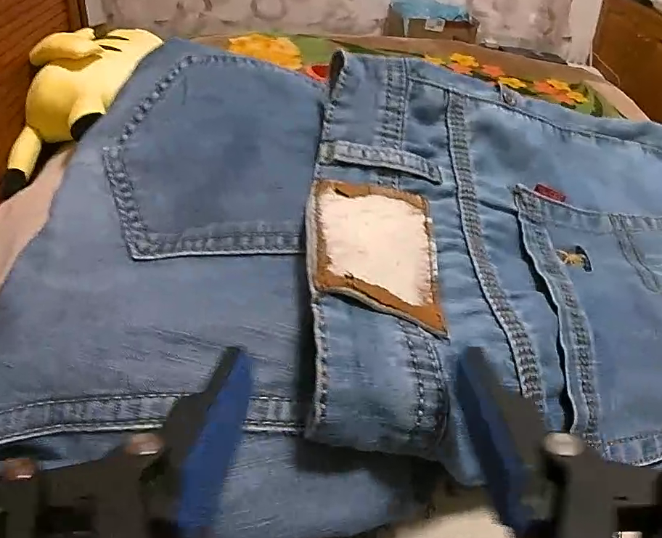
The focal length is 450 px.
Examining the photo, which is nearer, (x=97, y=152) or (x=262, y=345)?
(x=262, y=345)

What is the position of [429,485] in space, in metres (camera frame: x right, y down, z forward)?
(0.035, 0.079, 0.147)

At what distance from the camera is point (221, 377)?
0.100 metres

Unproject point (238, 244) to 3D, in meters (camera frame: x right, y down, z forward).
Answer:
(-0.036, -0.009, 0.172)

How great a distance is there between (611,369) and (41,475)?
204mm

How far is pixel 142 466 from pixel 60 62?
845mm

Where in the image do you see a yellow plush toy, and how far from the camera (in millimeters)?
(74,88), 630 millimeters

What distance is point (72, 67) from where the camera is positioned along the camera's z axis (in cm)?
65.0

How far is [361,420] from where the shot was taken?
0.117m

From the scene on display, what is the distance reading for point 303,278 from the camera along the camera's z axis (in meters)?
0.161

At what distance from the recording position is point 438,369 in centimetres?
13.2

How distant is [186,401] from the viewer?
9.1cm

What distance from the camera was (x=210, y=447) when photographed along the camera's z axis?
0.082 m

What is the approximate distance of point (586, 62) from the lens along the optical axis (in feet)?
5.844

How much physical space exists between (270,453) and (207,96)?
188 mm

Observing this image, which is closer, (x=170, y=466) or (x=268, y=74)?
(x=170, y=466)

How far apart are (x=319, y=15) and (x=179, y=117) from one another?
174.5 centimetres
